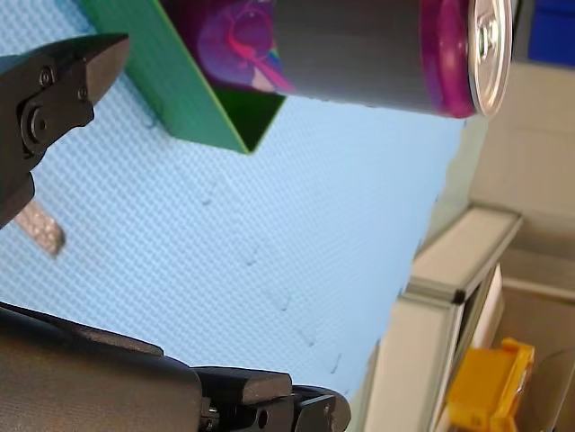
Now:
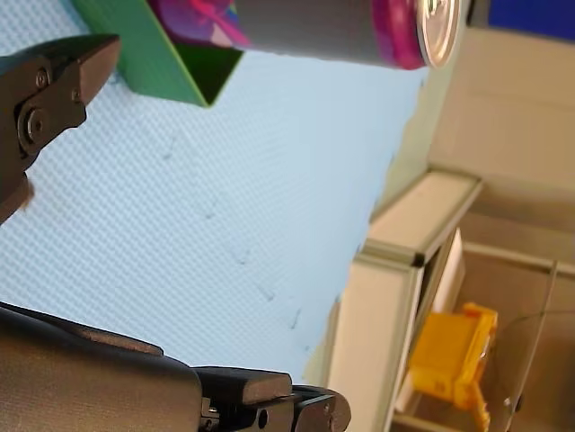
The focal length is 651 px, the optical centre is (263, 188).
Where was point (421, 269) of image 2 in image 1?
[461, 306]
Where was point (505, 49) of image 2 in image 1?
[545, 83]
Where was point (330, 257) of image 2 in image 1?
[372, 301]
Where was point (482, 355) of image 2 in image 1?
[519, 389]
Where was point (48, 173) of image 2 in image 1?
[80, 220]
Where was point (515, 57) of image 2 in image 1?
[554, 90]
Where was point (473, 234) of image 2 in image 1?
[513, 270]
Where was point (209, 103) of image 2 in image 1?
[250, 149]
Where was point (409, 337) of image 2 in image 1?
[447, 374]
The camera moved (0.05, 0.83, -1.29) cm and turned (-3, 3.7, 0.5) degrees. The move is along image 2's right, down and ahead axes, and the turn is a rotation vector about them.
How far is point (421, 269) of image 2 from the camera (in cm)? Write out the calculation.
Match in image 1: (461, 306)
Lens distortion: too large to triangulate
Depth by eye ≈ 174.3 cm
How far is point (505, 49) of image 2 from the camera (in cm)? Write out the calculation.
Match in image 1: (545, 83)
Lens distortion: too large to triangulate
Depth by eye ≈ 241.6 cm
